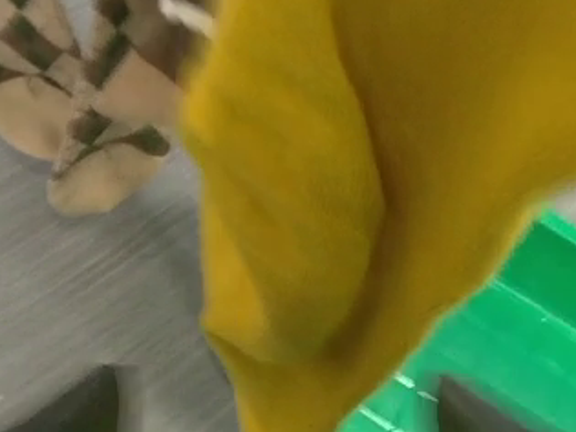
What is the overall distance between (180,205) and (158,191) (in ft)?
0.05

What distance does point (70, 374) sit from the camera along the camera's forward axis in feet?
1.13

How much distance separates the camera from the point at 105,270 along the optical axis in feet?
1.23

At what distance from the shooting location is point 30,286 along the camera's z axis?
36.2 cm

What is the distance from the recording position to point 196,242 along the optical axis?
0.39 metres

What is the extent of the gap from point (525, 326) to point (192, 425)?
0.20m

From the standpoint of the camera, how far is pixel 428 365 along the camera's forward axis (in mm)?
386

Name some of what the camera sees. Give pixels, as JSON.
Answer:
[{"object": "mustard-yellow sock", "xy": [311, 132]}, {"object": "diamond-patterned socks", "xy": [46, 41]}]

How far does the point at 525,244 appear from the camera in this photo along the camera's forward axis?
1.279 feet

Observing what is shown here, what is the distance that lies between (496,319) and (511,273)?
0.03 metres

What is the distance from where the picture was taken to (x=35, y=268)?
1.204ft

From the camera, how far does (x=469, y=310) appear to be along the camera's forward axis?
0.41 meters

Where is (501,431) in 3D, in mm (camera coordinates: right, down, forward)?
(32, 32, 104)

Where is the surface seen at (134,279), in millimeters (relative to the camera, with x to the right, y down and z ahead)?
(-80, 33, 376)
